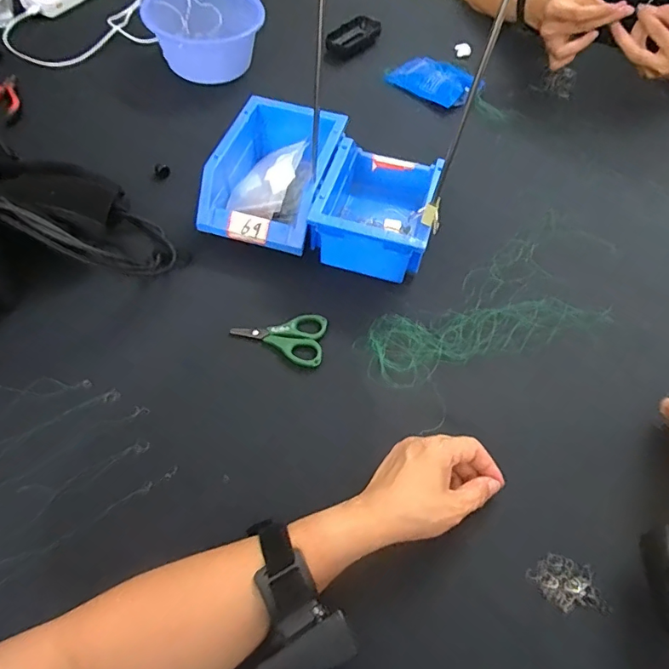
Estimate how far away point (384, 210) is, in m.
0.52
